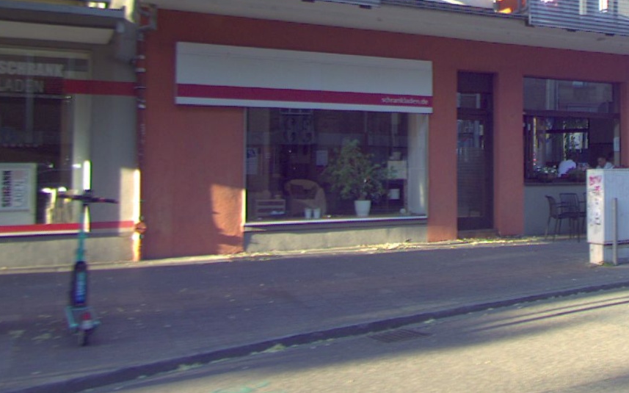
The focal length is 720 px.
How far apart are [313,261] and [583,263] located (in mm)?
3857

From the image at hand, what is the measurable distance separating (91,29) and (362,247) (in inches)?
195

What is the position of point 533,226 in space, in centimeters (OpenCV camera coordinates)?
(434, 62, 1401)

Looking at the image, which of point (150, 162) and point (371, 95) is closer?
point (150, 162)

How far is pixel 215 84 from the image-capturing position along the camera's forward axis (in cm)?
1185

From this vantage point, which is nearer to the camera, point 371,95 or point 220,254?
point 220,254

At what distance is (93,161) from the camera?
11546mm

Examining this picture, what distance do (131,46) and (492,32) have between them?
627 centimetres

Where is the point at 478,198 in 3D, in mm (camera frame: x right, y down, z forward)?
(3214, 62, 13996)

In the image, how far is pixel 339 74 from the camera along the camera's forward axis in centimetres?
1246

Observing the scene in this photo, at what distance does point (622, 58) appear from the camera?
47.8ft

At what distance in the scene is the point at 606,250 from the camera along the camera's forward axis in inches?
404

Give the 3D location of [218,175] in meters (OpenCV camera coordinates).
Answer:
(-1.46, -0.32, 12.05)

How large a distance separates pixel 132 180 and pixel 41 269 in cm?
181

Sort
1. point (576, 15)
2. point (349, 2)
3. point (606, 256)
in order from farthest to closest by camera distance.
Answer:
point (576, 15)
point (349, 2)
point (606, 256)

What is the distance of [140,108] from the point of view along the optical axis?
38.4ft

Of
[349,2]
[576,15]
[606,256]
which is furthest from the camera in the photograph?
[576,15]

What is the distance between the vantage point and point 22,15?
9870 mm

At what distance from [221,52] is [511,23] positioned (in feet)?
16.8

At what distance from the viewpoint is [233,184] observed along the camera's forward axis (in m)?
12.1

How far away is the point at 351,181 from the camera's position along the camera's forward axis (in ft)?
42.9

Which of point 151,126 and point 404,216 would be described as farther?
point 404,216

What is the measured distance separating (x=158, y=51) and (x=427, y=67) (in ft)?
15.0
